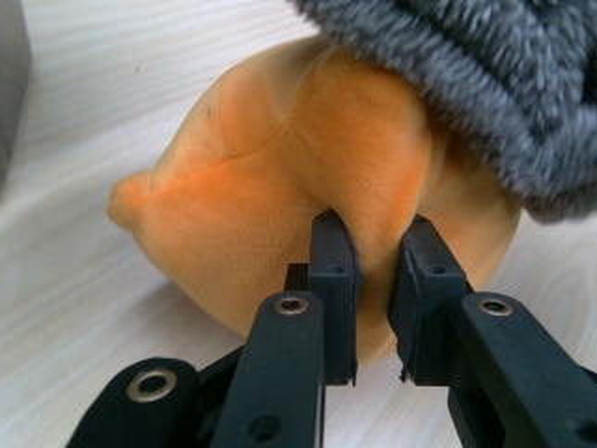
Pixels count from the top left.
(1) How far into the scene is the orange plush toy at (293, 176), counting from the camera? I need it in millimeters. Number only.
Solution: 105
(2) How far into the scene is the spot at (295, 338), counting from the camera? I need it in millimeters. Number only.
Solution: 64
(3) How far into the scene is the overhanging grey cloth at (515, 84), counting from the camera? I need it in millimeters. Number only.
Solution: 80
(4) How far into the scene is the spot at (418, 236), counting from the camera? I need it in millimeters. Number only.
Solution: 90
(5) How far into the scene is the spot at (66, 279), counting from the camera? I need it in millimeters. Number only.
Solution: 162
